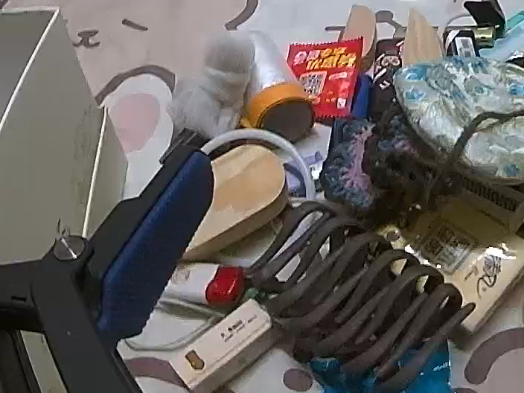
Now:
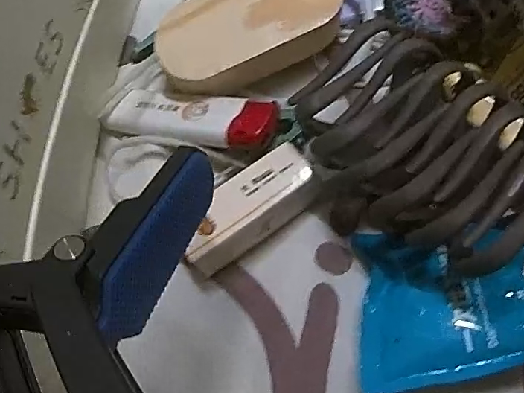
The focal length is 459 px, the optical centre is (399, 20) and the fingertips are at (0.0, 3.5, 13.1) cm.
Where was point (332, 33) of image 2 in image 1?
[282, 204]
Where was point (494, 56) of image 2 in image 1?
[410, 217]
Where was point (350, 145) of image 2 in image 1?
[296, 302]
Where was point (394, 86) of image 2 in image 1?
[330, 249]
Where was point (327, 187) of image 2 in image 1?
[286, 331]
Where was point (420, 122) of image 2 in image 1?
[347, 282]
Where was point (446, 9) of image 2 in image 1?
[368, 182]
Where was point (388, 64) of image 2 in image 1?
[318, 240]
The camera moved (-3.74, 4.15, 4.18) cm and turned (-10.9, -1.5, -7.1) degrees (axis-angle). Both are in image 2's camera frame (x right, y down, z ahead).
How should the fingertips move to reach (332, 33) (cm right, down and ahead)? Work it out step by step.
Same point in image 1: (282, 204)
Lens distortion: too large to triangulate
Depth ≈ 20.1 cm
Right of the camera = (x - centre x) · depth / focal length = (332 - 399) · 20.1 / 459 = -2.9 cm
Down from the camera = (y - centre y) · depth / focal length = (33 - 20) · 20.1 / 459 = 0.6 cm
Offset = (right, down, depth) - fingertips = (-2.9, 0.6, 20.1) - (0.0, 3.5, 13.1) = (-2.9, -2.9, 7.0) cm
Between the fingers? no
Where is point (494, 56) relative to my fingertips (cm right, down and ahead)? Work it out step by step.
Same point in image 1: (410, 217)
Lens distortion: large, but it has little effect on this depth
Without the rotation = (410, 217) rotated by (10.9, 1.5, 7.1) degrees = (403, 121)
Disparity in x = 403 - 494 = -91 px
Pixels from centre = 403 - 399 = 4 px
Depth = (focal length · move right - pixels from centre · move ahead) / disparity = (459 · (-3.74) - 4 · 4.18) / (-91) = (-1716.66 - 16.72) / (-91) = -1733.38 / (-91) = 19.0 cm
Right of the camera = (x - centre x) · depth / focal length = (494 - 399) · 19.0 / 459 = 3.9 cm
Down from the camera = (y - centre y) · depth / focal length = (56 - 20) · 19.0 / 459 = 1.5 cm
Offset = (right, down, depth) - fingertips = (3.9, 1.5, 19.0) - (0.0, 3.5, 13.1) = (3.9, -2.0, 5.9) cm
Between the fingers? no
